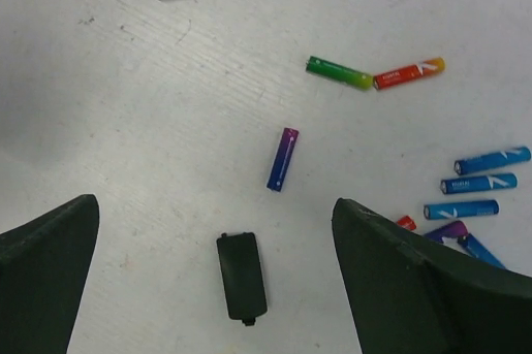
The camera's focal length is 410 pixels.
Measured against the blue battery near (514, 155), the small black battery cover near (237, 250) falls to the left in the image.
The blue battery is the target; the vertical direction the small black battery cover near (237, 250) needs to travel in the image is up.
